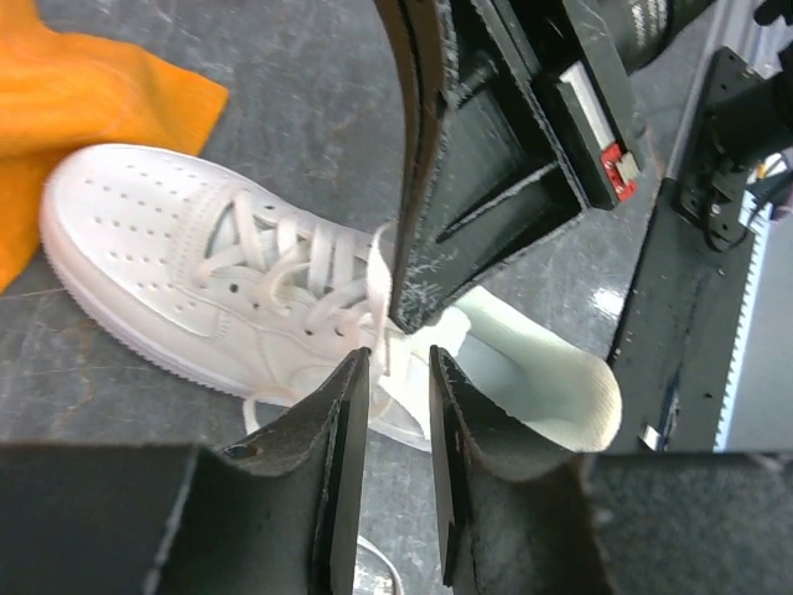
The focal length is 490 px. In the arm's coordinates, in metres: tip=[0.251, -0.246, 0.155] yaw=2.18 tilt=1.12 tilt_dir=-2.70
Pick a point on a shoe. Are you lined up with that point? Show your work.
Shoe: pixel (240, 291)
Where the gripper would land if lowered straight down: (319, 381)
Error right in the image ≈ -0.048 m
Error up in the image ≈ 0.033 m
Image right, in the arm's axes = (cos(yaw), sin(yaw)) = (cos(2.18), sin(2.18)) = (-0.572, 0.820)
Image up, in the arm's axes = (-sin(yaw), cos(yaw)) = (-0.820, -0.572)
Move = error right · image right + error up · image up = -0.048 · (-0.572, 0.820) + 0.033 · (-0.820, -0.572) = (0.000, -0.058) m
Target = tip + move = (0.251, -0.246) + (0.000, -0.058) = (0.251, -0.304) m
Length of the move = √(0.000² + (-0.058)²) = 0.058 m
Lined up (within 0.02 m)? 0.058 ≥ 0.02, so no
